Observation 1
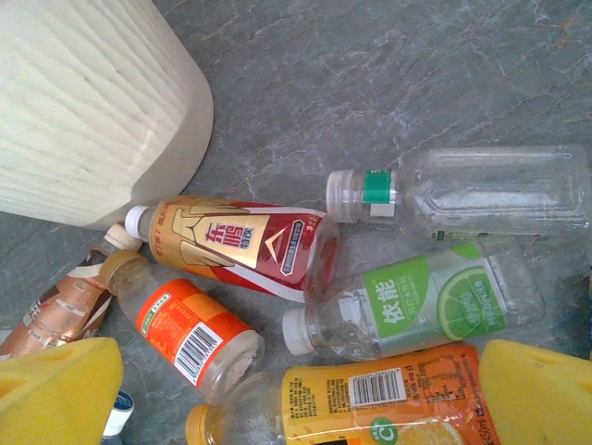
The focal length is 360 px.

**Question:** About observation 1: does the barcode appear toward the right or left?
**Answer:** Left.

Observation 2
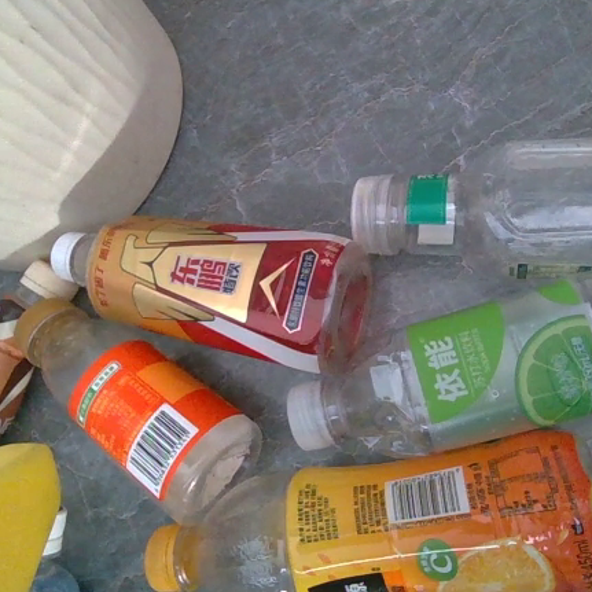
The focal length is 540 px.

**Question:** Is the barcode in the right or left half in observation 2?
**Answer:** Right.

